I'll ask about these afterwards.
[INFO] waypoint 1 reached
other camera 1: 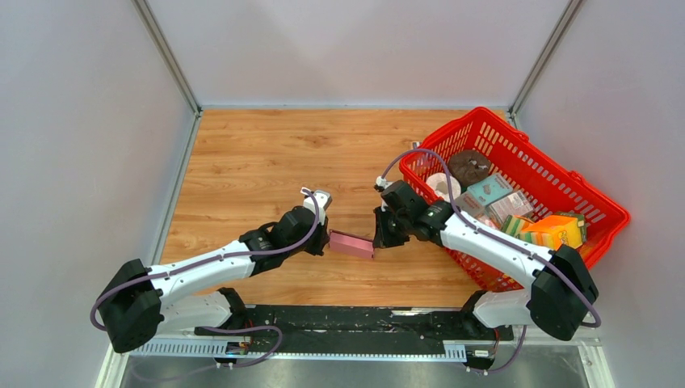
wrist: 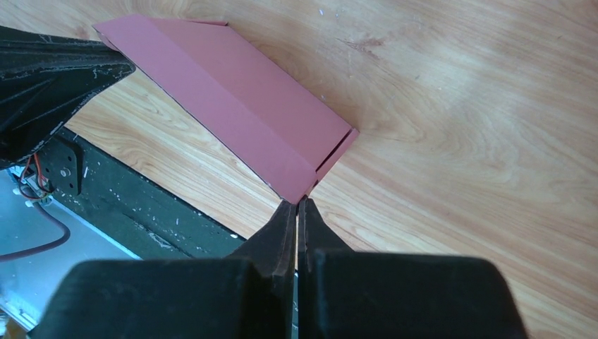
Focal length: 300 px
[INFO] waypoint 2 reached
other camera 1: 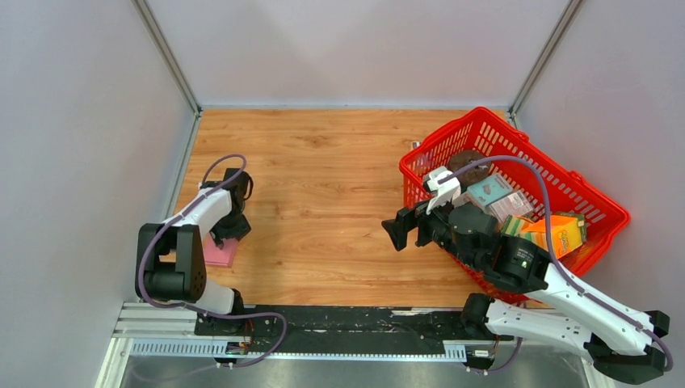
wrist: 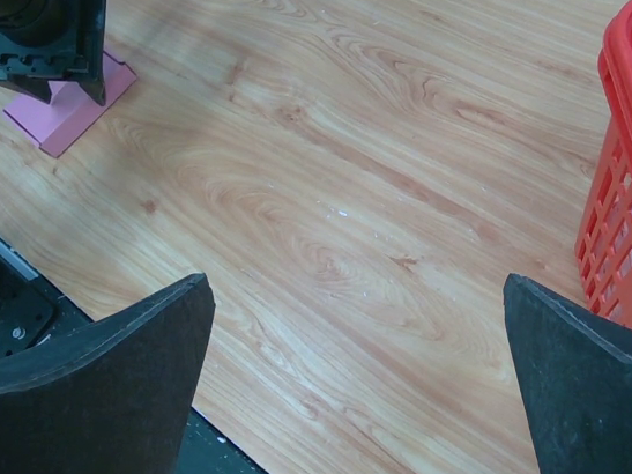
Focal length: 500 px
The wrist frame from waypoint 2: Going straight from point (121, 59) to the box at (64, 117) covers 10 centimeters.
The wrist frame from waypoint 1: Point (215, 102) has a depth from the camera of 15 centimeters.
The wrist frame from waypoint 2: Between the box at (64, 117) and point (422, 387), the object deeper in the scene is the box at (64, 117).
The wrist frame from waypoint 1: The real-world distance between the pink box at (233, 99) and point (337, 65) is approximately 8 centimeters.
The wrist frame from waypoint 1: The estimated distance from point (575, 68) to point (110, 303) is 22 centimeters.
